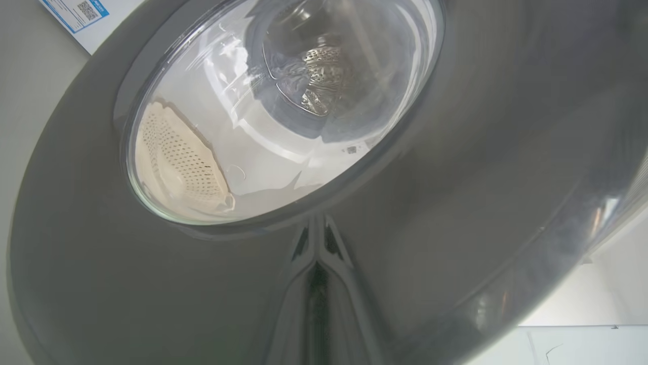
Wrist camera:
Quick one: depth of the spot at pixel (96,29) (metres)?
Its depth is about 0.405 metres.

